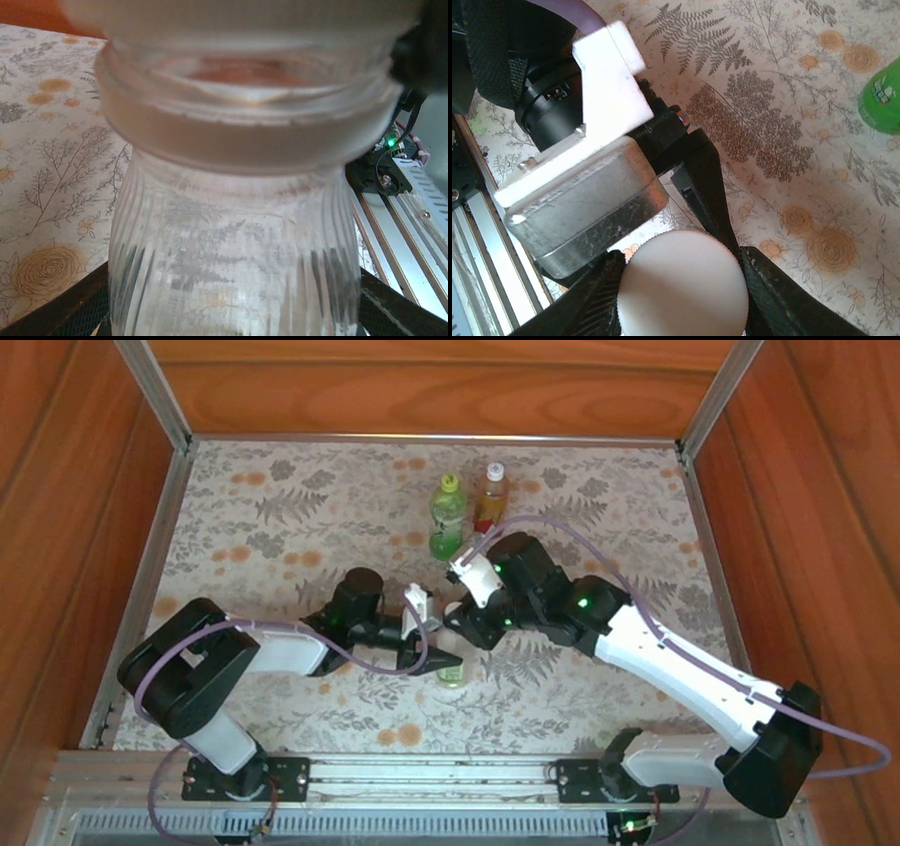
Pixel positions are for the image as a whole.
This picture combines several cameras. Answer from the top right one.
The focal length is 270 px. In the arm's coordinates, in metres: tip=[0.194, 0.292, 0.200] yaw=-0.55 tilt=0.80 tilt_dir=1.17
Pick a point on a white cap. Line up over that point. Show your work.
White cap: pixel (682, 287)
Going straight down, the gripper lands at: (682, 261)
Gap right in the picture ~ 0.002 m
Gap up in the picture ~ -0.007 m
Picture right, in the arm's axes = (cos(yaw), sin(yaw)) = (cos(-0.55), sin(-0.55)) = (0.853, -0.523)
Picture up, in the arm's axes = (-sin(yaw), cos(yaw)) = (0.523, 0.853)
Move = gap right * picture right + gap up * picture up = 0.002 * (0.853, -0.523) + (-0.007) * (0.523, 0.853) = (-0.002, -0.007) m
New position = tip + move = (0.194, 0.292) + (-0.002, -0.007) = (0.192, 0.285) m
Length of the move = sqrt((-0.002)**2 + (-0.007)**2) = 0.007 m
Lined up already (within 0.02 m)? 0.007 < 0.02, so yes
